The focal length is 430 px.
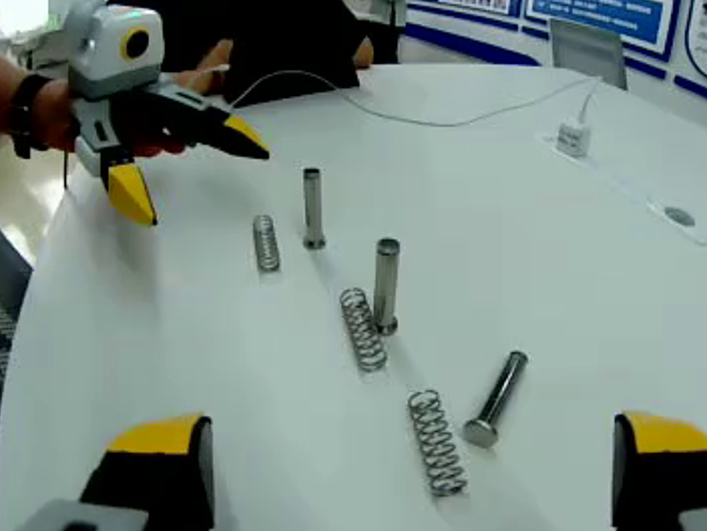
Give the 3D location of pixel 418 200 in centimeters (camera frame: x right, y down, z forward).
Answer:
(5.7, -5.7, 36.5)

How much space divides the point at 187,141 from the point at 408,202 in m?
0.20

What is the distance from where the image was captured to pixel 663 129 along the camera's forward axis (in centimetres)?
61.7

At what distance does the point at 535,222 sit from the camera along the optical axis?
1.112ft

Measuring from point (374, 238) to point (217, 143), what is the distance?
150 mm

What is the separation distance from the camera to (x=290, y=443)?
0.18 metres

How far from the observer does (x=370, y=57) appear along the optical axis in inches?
31.26

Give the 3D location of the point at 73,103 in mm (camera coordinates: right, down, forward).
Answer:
(-220, -114, 257)

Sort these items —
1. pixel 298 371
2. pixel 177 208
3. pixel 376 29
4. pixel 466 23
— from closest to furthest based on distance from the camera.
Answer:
pixel 298 371
pixel 177 208
pixel 376 29
pixel 466 23

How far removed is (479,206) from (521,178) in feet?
0.29

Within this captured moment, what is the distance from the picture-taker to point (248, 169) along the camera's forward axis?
1.352ft

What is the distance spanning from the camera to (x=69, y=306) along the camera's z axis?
24.7cm

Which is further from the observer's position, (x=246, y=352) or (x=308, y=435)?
(x=246, y=352)

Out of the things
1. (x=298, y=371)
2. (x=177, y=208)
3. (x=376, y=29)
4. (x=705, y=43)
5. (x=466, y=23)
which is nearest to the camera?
(x=298, y=371)

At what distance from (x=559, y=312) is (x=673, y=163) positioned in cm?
43.6

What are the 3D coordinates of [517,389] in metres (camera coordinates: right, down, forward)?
(0.084, 0.067, 0.206)

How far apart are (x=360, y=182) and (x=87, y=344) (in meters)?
0.27

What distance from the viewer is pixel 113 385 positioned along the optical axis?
0.662 feet

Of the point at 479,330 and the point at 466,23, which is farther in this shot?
the point at 466,23

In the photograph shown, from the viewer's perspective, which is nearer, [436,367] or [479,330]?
[436,367]

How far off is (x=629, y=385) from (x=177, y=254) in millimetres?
312

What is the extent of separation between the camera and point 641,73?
5.605ft

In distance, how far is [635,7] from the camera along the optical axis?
1.57 meters
